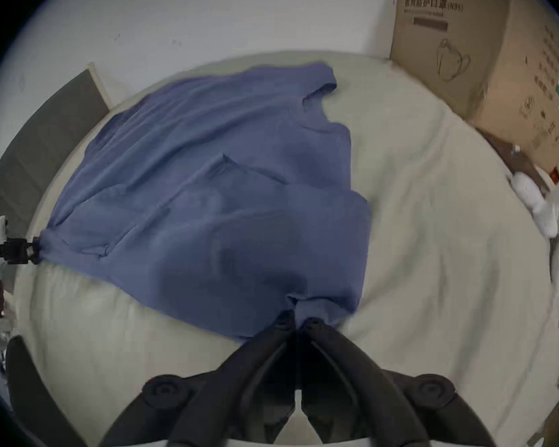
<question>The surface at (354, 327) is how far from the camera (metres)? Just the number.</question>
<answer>0.102</answer>
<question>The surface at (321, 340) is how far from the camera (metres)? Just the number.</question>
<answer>0.071</answer>
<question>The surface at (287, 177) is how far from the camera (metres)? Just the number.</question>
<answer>0.159</answer>
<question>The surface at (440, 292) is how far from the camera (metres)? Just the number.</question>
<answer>0.099</answer>
